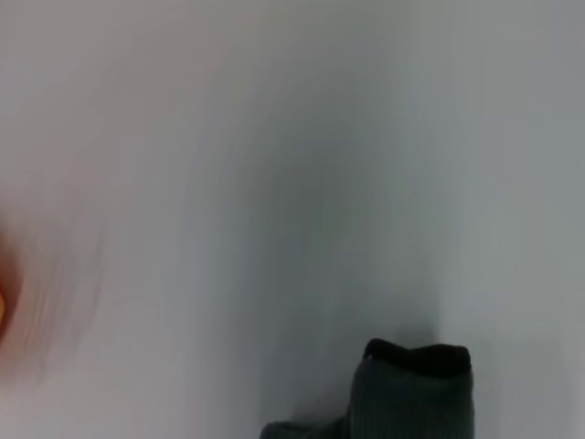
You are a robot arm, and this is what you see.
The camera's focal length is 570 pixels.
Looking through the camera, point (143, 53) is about 317 millimeters away.
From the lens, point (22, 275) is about 309 millimeters away.
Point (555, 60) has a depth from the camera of 306 millimeters.
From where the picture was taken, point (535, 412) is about 291 millimeters away.
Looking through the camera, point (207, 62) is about 314 millimeters away.
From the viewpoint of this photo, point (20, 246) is 310 millimeters away.
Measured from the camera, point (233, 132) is 310 millimeters away.
